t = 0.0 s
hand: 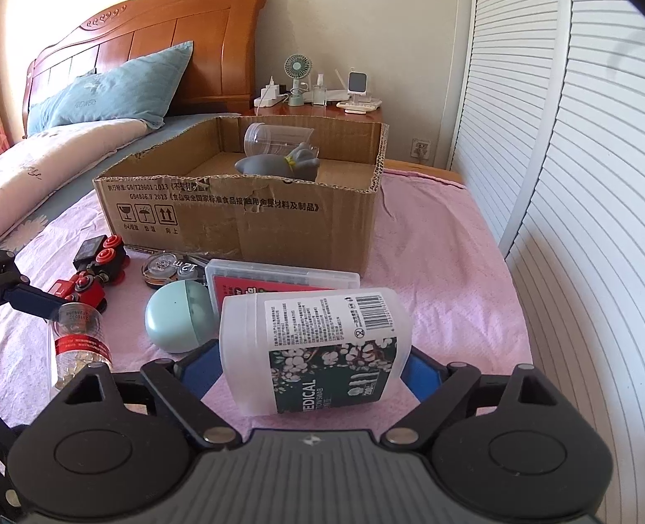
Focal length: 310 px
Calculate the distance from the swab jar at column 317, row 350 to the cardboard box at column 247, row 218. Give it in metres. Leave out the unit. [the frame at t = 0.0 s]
0.129

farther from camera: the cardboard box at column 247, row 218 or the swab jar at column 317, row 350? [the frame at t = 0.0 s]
cardboard box

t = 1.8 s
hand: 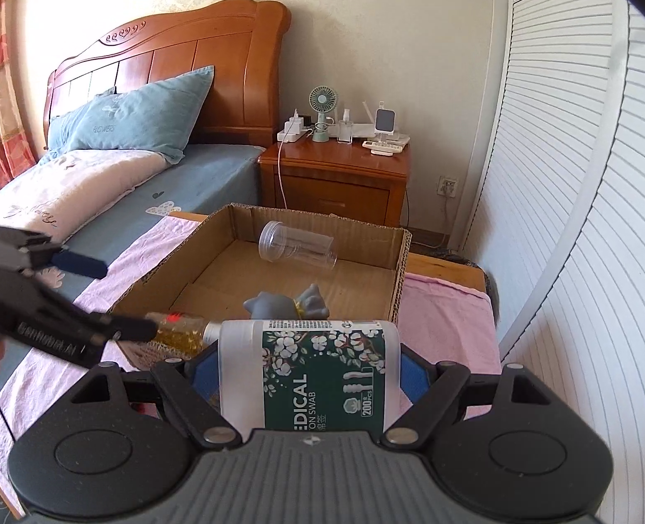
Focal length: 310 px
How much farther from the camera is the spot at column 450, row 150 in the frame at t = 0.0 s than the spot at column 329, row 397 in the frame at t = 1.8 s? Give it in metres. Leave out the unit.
1.106

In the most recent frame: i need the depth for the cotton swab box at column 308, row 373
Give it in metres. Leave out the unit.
0.114

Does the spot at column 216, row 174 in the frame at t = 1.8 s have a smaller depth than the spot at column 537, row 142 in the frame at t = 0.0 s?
No.

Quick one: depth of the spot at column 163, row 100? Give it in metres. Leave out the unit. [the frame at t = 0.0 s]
0.913

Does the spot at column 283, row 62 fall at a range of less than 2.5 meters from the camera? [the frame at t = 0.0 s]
Yes.

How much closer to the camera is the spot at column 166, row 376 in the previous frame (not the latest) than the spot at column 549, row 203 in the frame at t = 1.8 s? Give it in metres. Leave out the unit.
0.483

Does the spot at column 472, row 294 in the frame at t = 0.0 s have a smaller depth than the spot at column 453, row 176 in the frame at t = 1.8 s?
Yes.

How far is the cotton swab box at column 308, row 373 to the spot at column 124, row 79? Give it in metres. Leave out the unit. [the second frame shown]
1.661

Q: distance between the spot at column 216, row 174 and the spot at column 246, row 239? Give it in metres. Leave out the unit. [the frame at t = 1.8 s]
0.545

